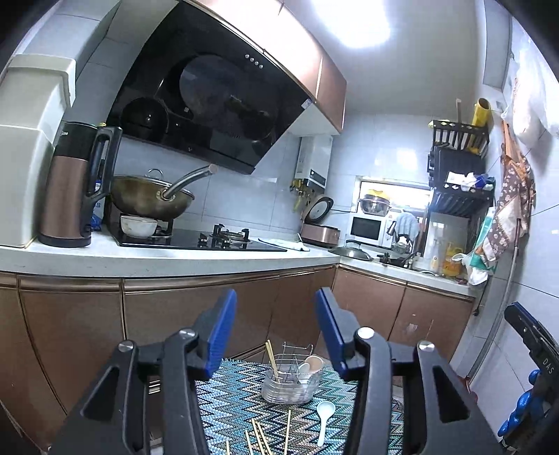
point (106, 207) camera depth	62.1 cm
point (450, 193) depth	89.7 cm
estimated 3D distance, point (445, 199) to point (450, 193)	13.5 cm
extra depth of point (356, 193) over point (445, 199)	79.4 cm
